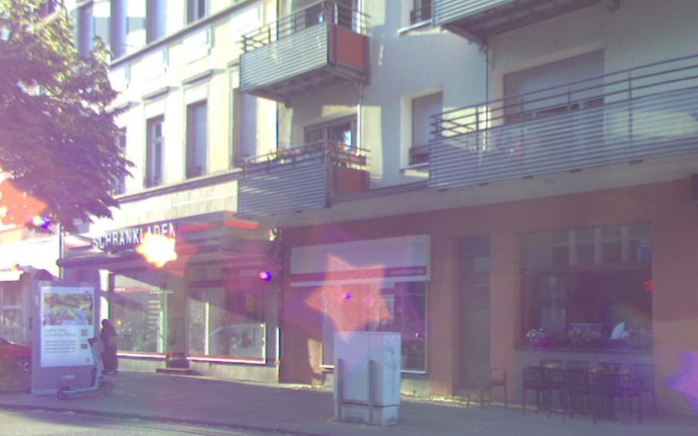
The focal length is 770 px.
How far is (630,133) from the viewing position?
1106 centimetres

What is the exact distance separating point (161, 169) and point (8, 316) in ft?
39.8

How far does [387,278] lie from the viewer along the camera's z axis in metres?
16.2

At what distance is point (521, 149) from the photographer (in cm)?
1242

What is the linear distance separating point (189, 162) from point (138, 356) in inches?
238

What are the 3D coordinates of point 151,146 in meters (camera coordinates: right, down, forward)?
(-6.03, -2.07, 24.94)

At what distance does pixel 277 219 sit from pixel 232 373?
4.75 meters

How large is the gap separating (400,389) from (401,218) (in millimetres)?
5425

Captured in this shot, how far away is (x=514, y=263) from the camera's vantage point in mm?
14097

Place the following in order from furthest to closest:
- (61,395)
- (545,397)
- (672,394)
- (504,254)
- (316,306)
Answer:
(316,306)
(61,395)
(504,254)
(545,397)
(672,394)

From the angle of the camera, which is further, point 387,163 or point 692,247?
point 387,163

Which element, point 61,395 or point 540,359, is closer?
point 540,359

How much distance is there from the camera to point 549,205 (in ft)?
44.6

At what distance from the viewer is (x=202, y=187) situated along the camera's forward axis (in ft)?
72.7

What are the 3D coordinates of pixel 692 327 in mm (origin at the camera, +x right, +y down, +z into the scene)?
(5321, 1623, 11407)

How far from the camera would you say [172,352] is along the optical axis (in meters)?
23.4

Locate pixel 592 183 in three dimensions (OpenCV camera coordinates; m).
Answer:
(4.02, -0.56, 12.56)

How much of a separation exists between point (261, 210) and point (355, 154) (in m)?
2.46

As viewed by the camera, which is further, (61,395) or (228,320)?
(228,320)

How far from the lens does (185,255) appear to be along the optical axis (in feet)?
64.9

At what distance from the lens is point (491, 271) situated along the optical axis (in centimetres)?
1436

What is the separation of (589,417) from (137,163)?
1765cm

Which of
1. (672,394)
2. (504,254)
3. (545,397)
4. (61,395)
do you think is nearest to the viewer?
(672,394)
